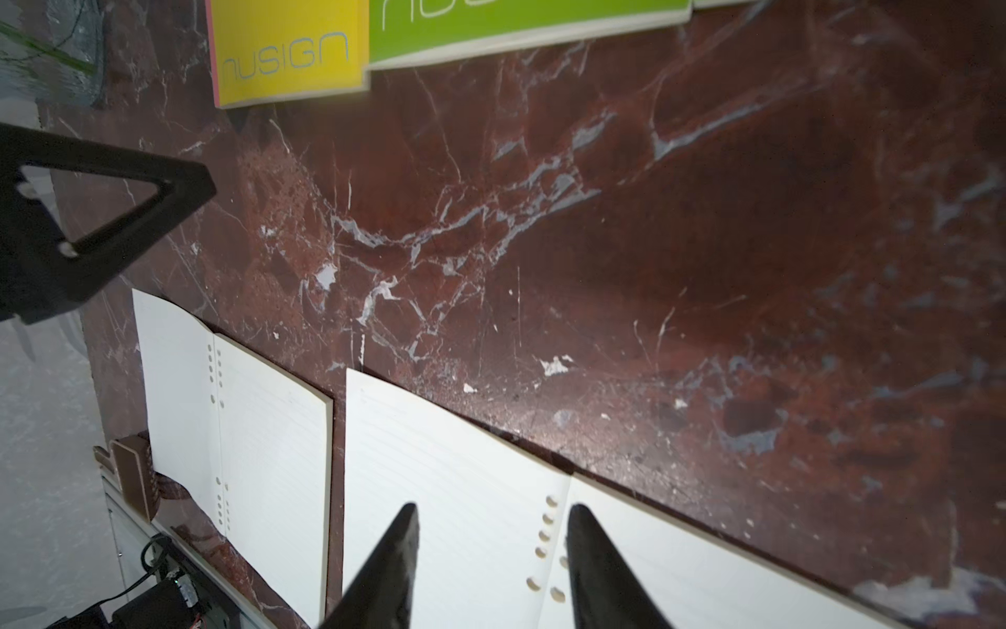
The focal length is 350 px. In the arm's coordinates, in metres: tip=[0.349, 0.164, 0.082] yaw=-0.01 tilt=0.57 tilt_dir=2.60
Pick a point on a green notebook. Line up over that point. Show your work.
Green notebook: at (421, 31)
Going straight down, the gripper lands at: (576, 408)
Error right in the image ≈ -0.072 m
Error up in the image ≈ 0.152 m
Image right, in the arm's axes = (cos(yaw), sin(yaw)) = (cos(-0.01), sin(-0.01)) = (1.000, -0.010)
Image up, in the arm's axes = (-sin(yaw), cos(yaw)) = (0.010, 1.000)
Move = error right * image right + error up * image up = -0.072 * (1.000, -0.010) + 0.152 * (0.010, 1.000) = (-0.070, 0.153) m
Target = tip + move = (0.349, 0.164) + (-0.070, 0.153) = (0.279, 0.317) m
Length of the move = sqrt((-0.070)^2 + 0.153^2) = 0.168 m
Lined up before the move (within 0.02 m)? 0.168 >= 0.02, so no
